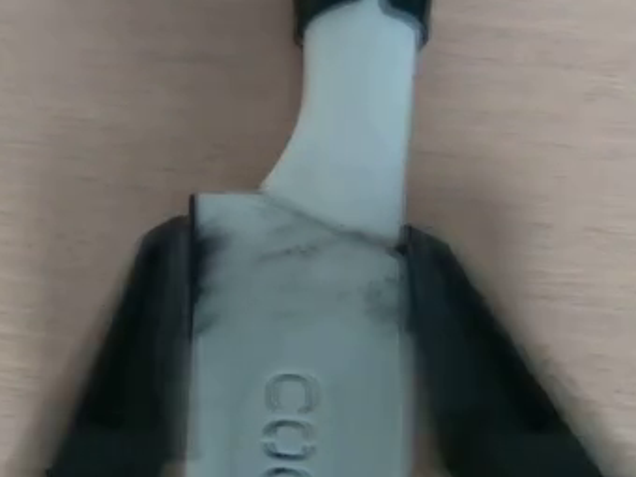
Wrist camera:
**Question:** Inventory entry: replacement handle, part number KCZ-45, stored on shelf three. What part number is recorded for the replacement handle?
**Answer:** KCZ-45

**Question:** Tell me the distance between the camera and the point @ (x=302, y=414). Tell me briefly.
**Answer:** From the lens, the point @ (x=302, y=414) is about 11.5 cm away.

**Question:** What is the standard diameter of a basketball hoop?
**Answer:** 18 inches (about 46 cm).

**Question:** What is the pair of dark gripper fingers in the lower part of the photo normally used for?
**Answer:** They are used for grasping and holding objects.

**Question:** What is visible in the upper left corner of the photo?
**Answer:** A surface with a wood-grain appearance.

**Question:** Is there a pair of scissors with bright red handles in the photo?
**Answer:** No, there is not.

